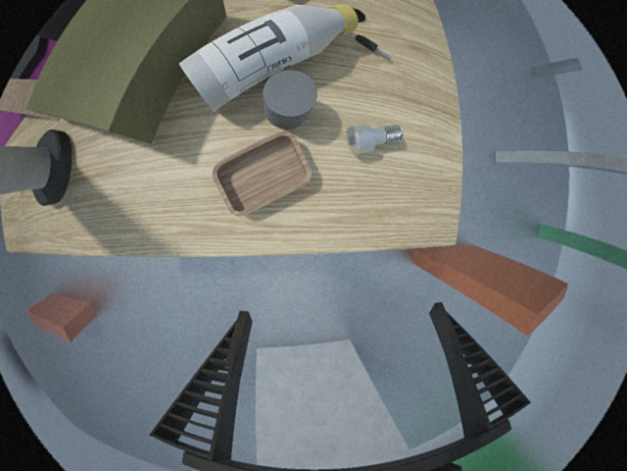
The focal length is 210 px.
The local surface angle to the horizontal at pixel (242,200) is 0°.
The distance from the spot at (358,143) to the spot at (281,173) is 0.065 m.
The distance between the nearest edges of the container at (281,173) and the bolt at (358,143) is 0.040 m.
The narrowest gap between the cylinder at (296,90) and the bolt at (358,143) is 0.033 m.
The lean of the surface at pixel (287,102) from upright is 90°.
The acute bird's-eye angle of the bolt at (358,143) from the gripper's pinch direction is 15°.
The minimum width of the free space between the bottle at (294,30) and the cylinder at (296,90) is 0.008 m.
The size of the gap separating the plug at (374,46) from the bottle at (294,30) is 0.012 m.
